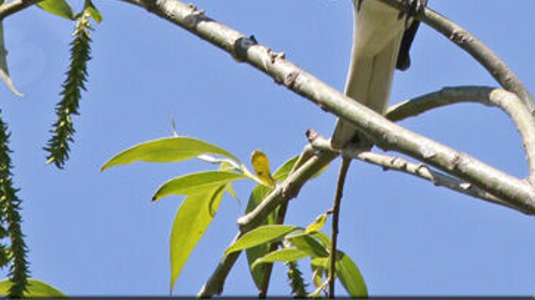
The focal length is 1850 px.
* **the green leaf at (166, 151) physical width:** 1.2 centimetres
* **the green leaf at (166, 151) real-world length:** 6.7 centimetres
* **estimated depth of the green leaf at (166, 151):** 96.2 centimetres
